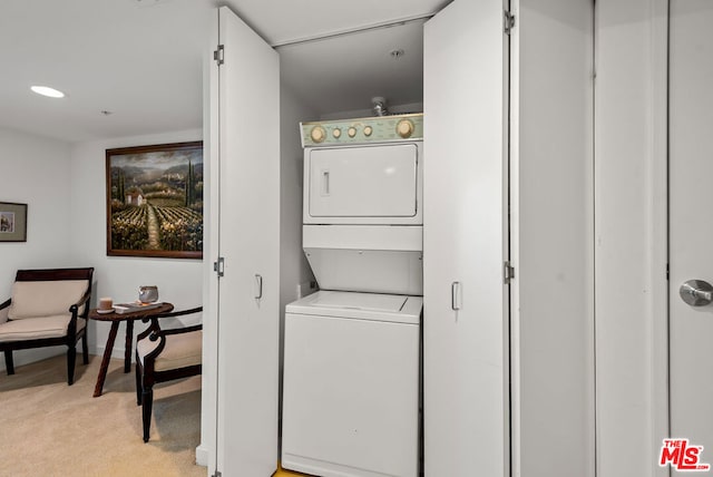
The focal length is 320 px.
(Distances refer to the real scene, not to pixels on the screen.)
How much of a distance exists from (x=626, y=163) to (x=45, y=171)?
480cm

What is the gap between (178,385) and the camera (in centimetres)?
278

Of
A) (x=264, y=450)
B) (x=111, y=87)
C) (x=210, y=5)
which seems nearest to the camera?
(x=210, y=5)

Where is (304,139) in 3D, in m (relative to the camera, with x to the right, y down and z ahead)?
(-0.31, -0.59, 1.89)

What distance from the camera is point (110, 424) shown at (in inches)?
85.4

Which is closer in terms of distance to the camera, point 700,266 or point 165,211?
point 700,266

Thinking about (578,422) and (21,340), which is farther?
(21,340)

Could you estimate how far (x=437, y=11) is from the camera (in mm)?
1416

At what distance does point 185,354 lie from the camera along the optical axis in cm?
210

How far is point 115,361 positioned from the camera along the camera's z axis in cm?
327

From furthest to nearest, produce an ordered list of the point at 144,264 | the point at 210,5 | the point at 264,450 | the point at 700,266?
the point at 144,264 > the point at 264,450 > the point at 210,5 > the point at 700,266

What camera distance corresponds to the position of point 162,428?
2141 millimetres

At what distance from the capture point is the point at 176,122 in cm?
287

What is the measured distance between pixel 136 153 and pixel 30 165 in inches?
41.3

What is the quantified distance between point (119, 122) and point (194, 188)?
839 millimetres

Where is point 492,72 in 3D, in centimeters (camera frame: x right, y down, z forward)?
(52, -63, 120)

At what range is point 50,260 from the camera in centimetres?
338

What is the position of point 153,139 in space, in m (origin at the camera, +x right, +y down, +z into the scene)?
(-2.08, -1.01, 3.24)

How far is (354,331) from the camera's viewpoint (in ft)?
5.31

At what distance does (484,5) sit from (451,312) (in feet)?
4.03

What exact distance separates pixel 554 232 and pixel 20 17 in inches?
97.3

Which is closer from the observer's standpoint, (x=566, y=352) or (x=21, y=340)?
(x=566, y=352)

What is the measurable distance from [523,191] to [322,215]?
3.56 ft
